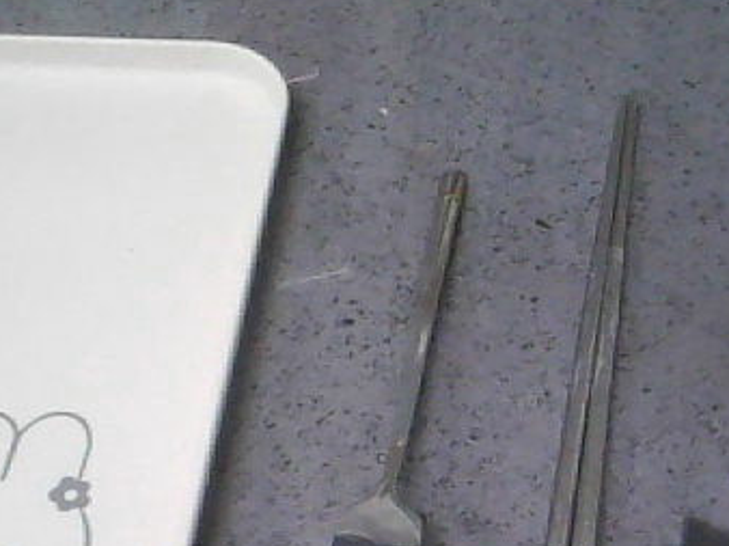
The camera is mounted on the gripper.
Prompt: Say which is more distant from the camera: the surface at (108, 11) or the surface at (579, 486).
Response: surface at (108, 11)

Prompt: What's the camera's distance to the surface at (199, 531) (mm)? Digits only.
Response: 301

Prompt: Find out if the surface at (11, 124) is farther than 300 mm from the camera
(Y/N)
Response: Y

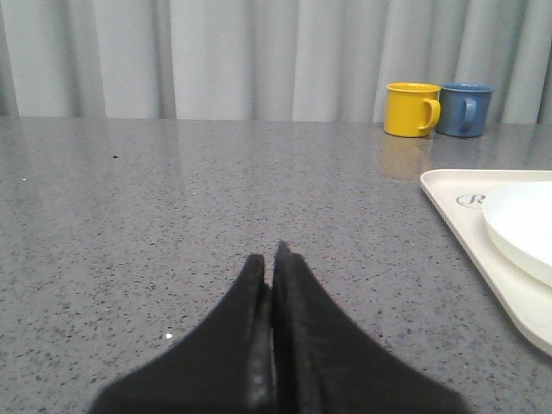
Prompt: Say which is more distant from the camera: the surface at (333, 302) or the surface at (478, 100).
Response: surface at (478, 100)

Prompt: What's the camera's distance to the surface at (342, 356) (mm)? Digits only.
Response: 69

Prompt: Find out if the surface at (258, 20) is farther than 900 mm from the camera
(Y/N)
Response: N

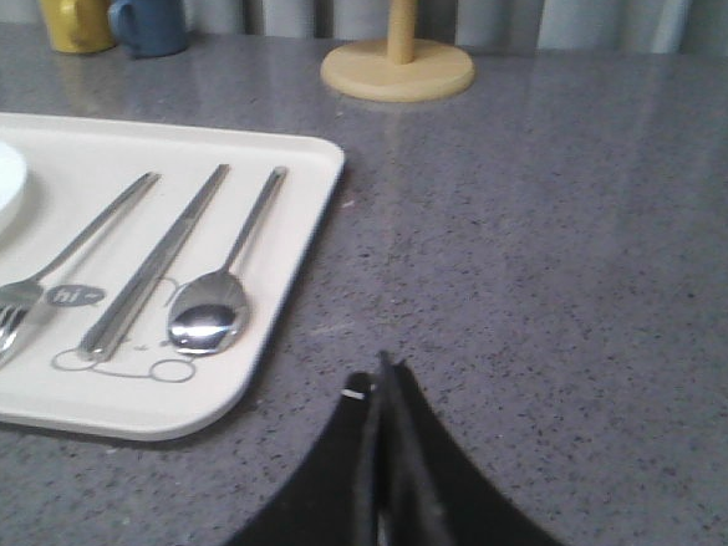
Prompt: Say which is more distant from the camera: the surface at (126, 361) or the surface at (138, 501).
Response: surface at (126, 361)

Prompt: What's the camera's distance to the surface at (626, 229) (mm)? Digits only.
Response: 377

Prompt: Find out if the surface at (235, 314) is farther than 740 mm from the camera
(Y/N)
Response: N

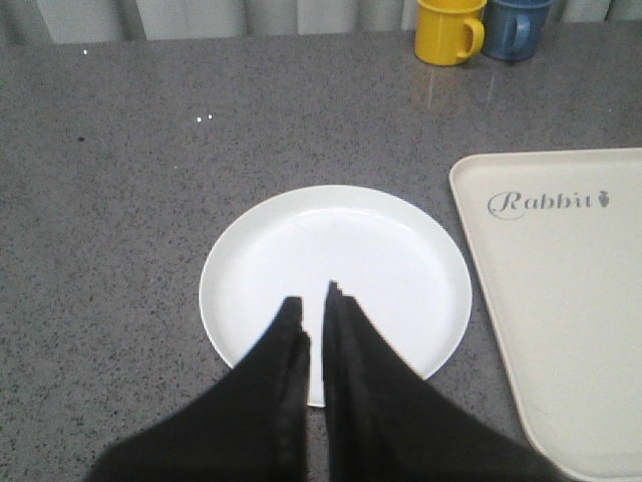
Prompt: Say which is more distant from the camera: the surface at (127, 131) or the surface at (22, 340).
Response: surface at (127, 131)

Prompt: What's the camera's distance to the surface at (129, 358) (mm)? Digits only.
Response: 324

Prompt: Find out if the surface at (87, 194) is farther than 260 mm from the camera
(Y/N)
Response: Y

